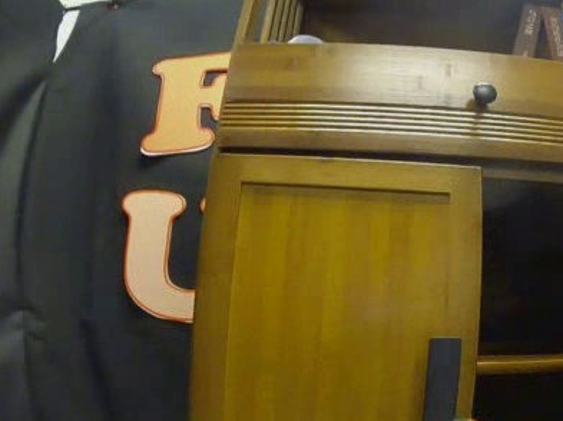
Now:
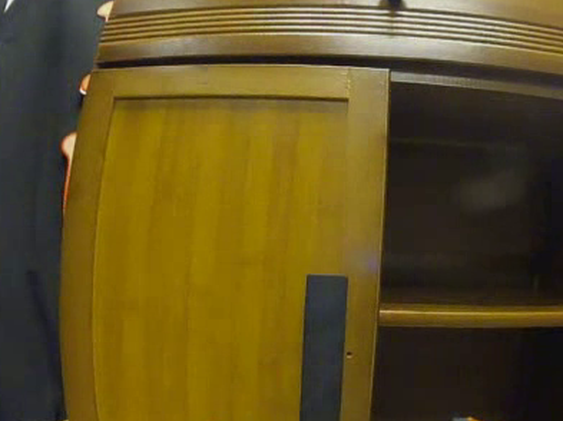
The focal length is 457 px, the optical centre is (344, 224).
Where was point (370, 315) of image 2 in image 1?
[470, 367]
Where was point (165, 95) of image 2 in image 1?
[291, 183]
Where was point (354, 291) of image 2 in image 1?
[463, 349]
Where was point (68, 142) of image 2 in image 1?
[139, 203]
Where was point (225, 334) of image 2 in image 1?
[350, 387]
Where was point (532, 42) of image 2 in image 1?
out of view
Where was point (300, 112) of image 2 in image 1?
[411, 202]
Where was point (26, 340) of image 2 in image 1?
[80, 386]
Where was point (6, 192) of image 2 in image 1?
[62, 243]
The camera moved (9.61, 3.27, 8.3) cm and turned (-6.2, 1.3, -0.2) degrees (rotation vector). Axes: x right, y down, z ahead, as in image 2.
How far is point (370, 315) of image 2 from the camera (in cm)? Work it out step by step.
In image 1: (470, 367)
Lens distortion: too large to triangulate
Depth by eye ≈ 36.7 cm
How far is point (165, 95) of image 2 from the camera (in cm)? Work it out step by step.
In image 1: (291, 183)
Lens distortion: too large to triangulate
Depth by eye ≈ 37.4 cm
